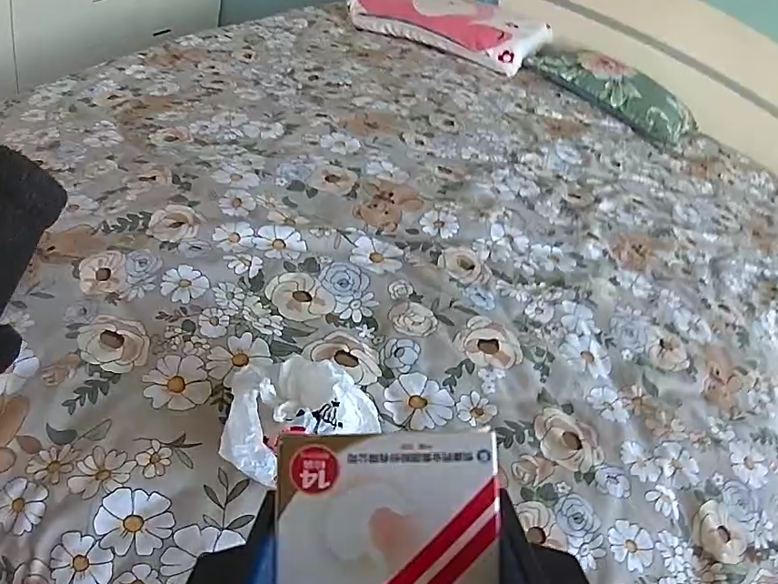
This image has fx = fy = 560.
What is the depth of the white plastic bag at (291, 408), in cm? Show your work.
Physical span ≈ 13.8 cm
Edges: (220, 446), (352, 378)
Span in pixels = sqrt((352 - 220)^2 + (446 - 378)^2) = 148 px
Distance from the camera = focal length * physical span / span in pixels = 560 * 13.8 / 148 = 52.2 cm
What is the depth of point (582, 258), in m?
0.900
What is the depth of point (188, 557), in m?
0.442
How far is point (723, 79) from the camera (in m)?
1.481
